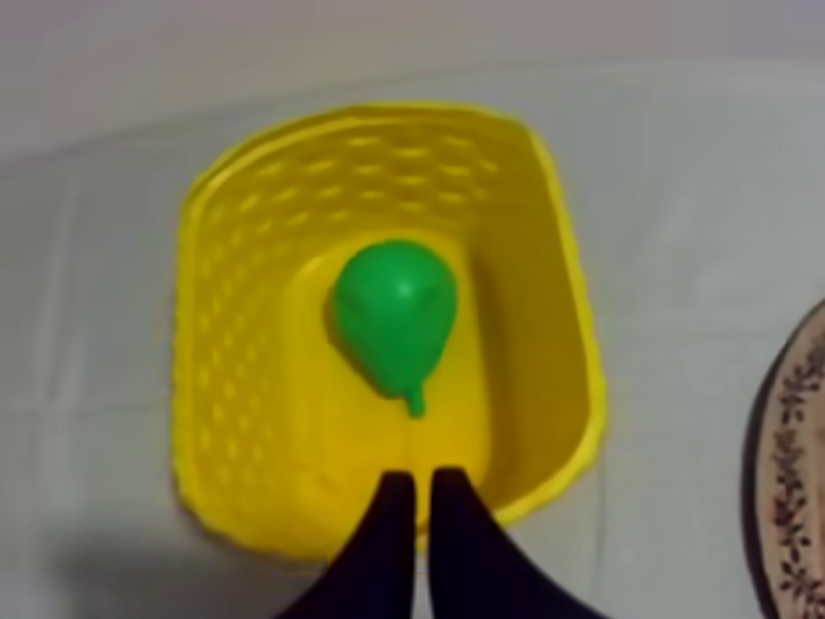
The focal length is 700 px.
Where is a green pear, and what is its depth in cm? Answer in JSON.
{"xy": [396, 312], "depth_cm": 37.2}
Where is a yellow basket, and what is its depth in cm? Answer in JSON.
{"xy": [571, 305], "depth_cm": 30.7}
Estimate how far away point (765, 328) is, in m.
0.415
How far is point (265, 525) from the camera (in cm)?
31.5
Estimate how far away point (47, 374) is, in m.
0.440
